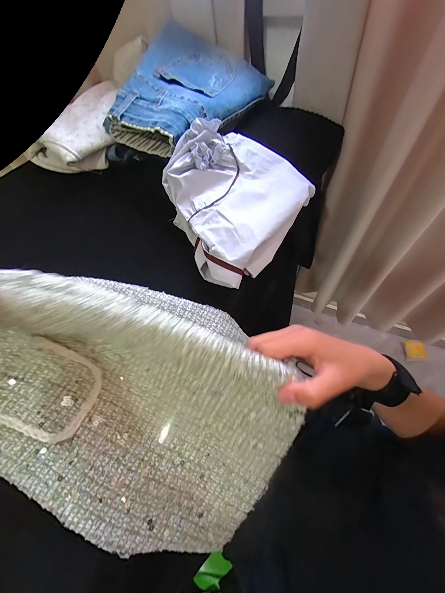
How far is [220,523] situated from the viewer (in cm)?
24.0

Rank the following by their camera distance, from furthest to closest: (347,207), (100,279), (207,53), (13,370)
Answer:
(347,207), (207,53), (100,279), (13,370)

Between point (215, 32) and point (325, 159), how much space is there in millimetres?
328

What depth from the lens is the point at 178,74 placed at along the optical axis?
17.25 inches

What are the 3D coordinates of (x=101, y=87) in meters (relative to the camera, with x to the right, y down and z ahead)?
(-0.276, -0.476, 0.553)

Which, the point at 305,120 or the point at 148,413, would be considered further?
the point at 305,120

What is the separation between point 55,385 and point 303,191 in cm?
41.4

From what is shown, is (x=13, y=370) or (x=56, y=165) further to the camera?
(x=56, y=165)

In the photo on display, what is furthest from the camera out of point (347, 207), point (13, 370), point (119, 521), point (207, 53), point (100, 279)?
point (347, 207)

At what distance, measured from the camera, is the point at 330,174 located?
54.9 centimetres

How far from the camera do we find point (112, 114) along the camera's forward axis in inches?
15.77

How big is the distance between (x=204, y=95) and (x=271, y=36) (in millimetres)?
210

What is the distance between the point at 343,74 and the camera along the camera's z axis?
0.423m

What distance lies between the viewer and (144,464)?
0.762ft

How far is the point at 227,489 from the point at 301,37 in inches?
26.63

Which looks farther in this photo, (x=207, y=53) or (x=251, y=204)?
(x=207, y=53)

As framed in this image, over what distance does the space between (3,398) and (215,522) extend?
0.795 feet

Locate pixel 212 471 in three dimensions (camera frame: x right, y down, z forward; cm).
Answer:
(-1.0, 17.5, 24.2)

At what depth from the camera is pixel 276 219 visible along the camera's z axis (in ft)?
1.126

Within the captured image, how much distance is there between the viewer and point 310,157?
1.791 ft

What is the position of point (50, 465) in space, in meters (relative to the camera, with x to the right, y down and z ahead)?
(-0.163, 0.160, 0.229)

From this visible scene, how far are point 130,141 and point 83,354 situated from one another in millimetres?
389

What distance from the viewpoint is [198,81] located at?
437mm
